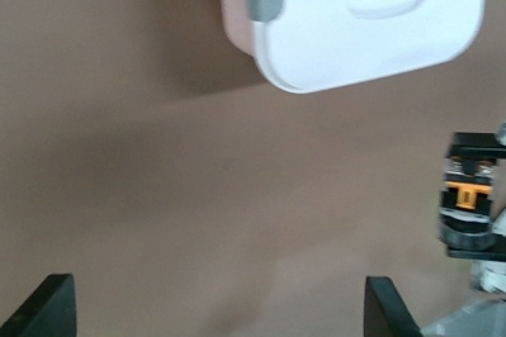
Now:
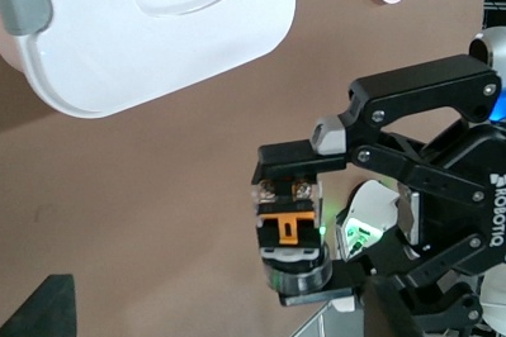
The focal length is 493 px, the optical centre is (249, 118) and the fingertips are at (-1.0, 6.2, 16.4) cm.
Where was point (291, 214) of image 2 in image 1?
[472, 186]
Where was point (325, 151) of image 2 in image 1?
out of view
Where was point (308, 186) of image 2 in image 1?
[489, 167]
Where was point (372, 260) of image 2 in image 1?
out of view
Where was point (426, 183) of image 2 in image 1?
out of view
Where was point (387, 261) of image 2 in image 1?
out of view
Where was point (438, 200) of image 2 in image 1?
out of view
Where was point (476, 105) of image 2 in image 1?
out of view
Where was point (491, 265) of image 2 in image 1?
out of view
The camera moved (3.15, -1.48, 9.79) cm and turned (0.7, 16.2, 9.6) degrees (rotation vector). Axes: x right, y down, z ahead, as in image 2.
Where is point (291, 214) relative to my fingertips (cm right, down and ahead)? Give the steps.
Match in image 1: (472, 186)
Lens distortion: small
With the camera's turn undone = (472, 186) rotated by (-0.7, -16.2, -9.6) degrees = (328, 162)
Shift in y = 162 - 214 = -52 px
Pixels from centre = 162 - 118 = 44 px
Depth = (focal length · move down - pixels from centre · move ahead) / shift = (493 · (-1.48) - 44 · 9.79) / (-52) = (-729.64 - 430.76) / (-52) = -1160.4 / (-52) = 22.3 cm
Right of the camera = (x - centre x) · depth / focal length = (291 - 249) · 22.3 / 493 = 1.9 cm
Down from the camera = (y - centre y) · depth / focal length = (214 - 118) · 22.3 / 493 = 4.3 cm
From the fingertips = (right, down, depth) - fingertips = (1.9, 4.3, 22.3) - (-1.0, 6.2, 16.4) = (2.9, -1.9, 5.9) cm
Is that point where the fingertips would close? no
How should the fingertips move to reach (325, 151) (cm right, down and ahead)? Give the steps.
Match in image 1: out of view, so can't triangulate
Depth by eye ≈ 21.4 cm
Right of the camera = (x - centre x) · depth / focal length = (325 - 249) · 21.4 / 493 = 3.3 cm
Down from the camera = (y - centre y) · depth / focal length = (151 - 118) · 21.4 / 493 = 1.4 cm
From the fingertips = (right, down, depth) - fingertips = (3.3, 1.4, 21.4) - (-1.0, 6.2, 16.4) = (4.3, -4.8, 5.0) cm
Is that point where the fingertips would close? no
